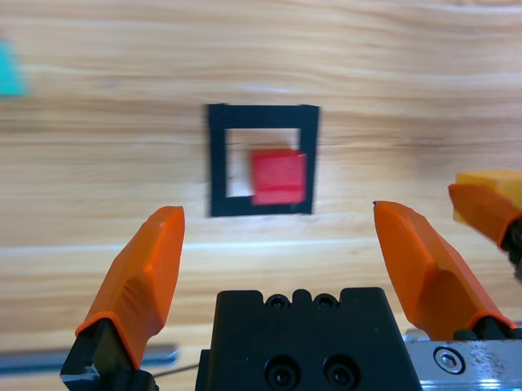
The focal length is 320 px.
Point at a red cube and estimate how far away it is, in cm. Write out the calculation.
Pixel: (278, 169)
Endpoints: (278, 150), (278, 204)
Size in pixels = 204 - 150 = 54 px
Actual size: about 4.8 cm
Distance = focal length * actual size / size in pixels = 320 * 4.8 / 54 = 28.4 cm
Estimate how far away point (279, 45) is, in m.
0.27
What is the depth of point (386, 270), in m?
0.34
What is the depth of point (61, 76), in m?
0.26
